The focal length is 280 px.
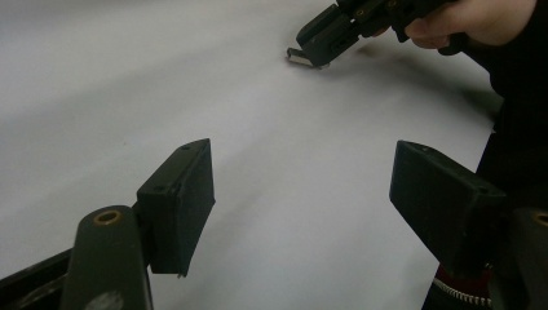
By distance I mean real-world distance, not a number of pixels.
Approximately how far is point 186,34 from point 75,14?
0.234ft

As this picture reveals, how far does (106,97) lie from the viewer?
166 millimetres

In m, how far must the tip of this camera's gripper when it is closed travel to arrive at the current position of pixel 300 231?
0.072

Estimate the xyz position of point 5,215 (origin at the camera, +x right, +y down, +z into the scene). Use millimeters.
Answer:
(-118, 26, 123)

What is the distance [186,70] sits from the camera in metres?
0.196

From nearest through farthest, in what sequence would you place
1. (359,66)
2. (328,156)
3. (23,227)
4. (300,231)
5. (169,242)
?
(169,242) < (23,227) < (300,231) < (328,156) < (359,66)

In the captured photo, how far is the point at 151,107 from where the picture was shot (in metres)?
0.173

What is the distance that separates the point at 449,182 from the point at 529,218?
0.70 inches

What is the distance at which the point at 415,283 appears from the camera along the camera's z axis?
0.588 ft

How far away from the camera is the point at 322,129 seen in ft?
0.700

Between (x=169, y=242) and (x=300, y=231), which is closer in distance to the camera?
(x=169, y=242)

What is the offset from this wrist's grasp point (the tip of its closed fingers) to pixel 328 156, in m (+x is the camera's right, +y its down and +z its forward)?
(0.030, -0.001, 0.092)

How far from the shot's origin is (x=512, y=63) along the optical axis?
247 millimetres

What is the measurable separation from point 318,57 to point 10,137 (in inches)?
7.86

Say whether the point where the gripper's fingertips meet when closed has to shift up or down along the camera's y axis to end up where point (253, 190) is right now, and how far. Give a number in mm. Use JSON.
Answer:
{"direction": "down", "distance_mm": 19}

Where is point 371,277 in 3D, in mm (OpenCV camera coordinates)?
(59, 74, 171)

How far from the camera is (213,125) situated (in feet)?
0.598

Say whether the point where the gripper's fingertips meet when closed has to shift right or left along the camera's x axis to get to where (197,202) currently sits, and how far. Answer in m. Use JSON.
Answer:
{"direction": "left", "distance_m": 0.033}

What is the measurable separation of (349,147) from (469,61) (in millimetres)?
257

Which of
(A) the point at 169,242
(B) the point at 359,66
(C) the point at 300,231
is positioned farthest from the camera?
(B) the point at 359,66

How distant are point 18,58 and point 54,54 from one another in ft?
0.055

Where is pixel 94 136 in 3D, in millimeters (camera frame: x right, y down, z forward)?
(-98, -10, 153)

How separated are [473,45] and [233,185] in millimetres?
245

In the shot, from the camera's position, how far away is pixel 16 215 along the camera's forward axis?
0.124 m

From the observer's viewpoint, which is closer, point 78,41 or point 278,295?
point 278,295

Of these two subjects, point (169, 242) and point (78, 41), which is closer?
point (169, 242)

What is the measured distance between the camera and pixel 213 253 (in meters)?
0.146
